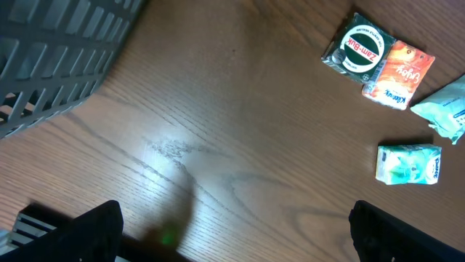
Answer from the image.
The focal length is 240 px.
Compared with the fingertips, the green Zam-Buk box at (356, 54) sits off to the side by 151 mm right.
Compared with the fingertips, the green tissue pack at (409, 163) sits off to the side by 239 mm right.
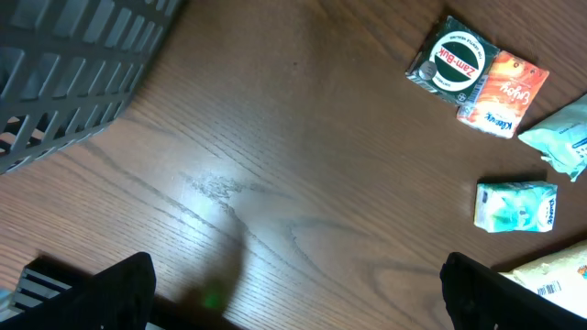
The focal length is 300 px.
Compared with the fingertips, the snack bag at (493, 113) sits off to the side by 198 mm right.
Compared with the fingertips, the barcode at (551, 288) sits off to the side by 325 mm right.
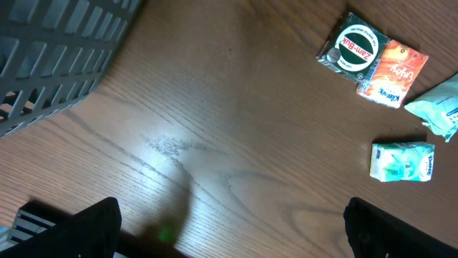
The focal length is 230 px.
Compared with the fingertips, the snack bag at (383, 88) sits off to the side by 196 mm right.
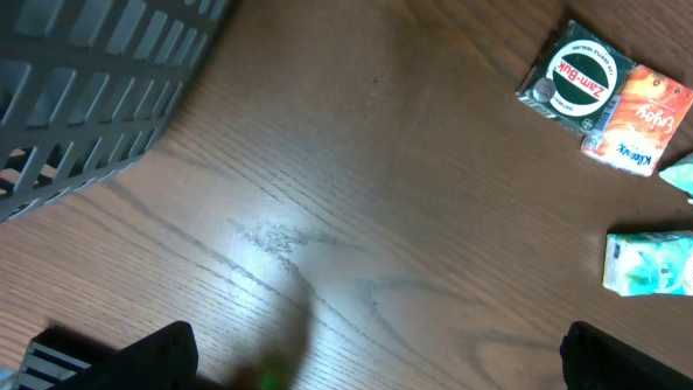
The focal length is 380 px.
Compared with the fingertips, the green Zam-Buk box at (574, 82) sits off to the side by 152 mm right.
